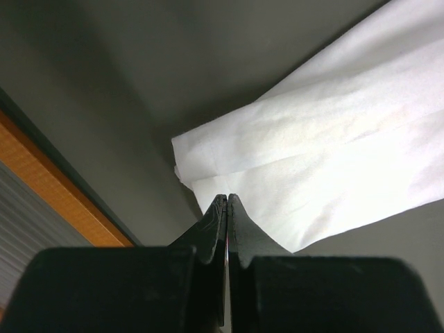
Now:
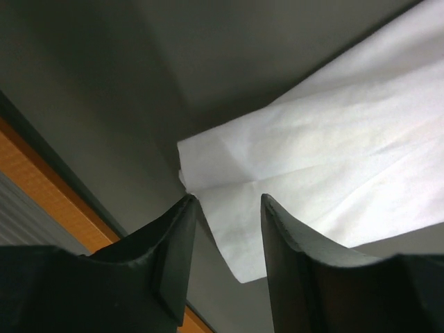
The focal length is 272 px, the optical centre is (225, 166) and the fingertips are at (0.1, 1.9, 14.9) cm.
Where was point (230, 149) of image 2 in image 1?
[218, 143]
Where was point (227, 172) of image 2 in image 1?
[216, 163]
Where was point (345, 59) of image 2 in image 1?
[318, 58]
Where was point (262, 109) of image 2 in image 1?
[247, 105]
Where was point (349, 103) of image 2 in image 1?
[322, 97]
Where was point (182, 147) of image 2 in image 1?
[175, 143]
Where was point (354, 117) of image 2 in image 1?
[328, 109]
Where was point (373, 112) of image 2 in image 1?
[344, 104]
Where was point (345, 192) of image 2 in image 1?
[326, 180]
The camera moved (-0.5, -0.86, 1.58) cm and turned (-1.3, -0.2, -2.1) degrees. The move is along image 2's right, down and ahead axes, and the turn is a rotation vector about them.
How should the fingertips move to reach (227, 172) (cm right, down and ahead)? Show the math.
Match in image 1: (216, 163)
Lens distortion: small
Without the rotation = (216, 163) rotated by (1.3, 0.2, 2.1) degrees = (217, 157)
Disparity in y = 157 - 172 = -15 px
Pixels from centre = 157 - 166 = -9 px
Depth = (focal length · move down - pixels from centre · move ahead) / disparity = (272 · (-0.86) - (-9) · 1.58) / (-15) = (-233.92 - (-14.22)) / (-15) = -219.7 / (-15) = 14.6 cm
Right of the camera = (x - centre x) · depth / focal length = (227 - 225) · 14.6 / 272 = 0.1 cm
Down from the camera = (y - centre y) · depth / focal length = (172 - 166) · 14.6 / 272 = 0.3 cm
From the fingertips = (right, down, depth) - fingertips = (0.1, 0.3, 14.6) - (0.1, 1.9, 14.9) = (0.0, -1.6, -0.3) cm
Is that point where the fingertips would close? maybe
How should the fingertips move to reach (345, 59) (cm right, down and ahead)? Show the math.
Match in image 1: (318, 58)
Lens distortion: small
Without the rotation = (318, 58) rotated by (1.3, 0.2, 2.1) degrees = (324, 54)
Disparity in x = 324 - 345 = -21 px
Pixels from centre = 324 - 225 = 99 px
Depth = (focal length · move right - pixels from centre · move ahead) / disparity = (272 · (-0.5) - 99 · 1.58) / (-21) = (-136 - 156.42) / (-21) = -292.42 / (-21) = 13.9 cm
Right of the camera = (x - centre x) · depth / focal length = (345 - 225) · 13.9 / 272 = 6.1 cm
Down from the camera = (y - centre y) · depth / focal length = (59 - 166) · 13.9 / 272 = -5.5 cm
From the fingertips = (right, down, depth) - fingertips = (6.1, -5.5, 13.9) - (0.1, 1.9, 14.9) = (6.0, -7.4, -1.0) cm
Is that point where the fingertips would close? no
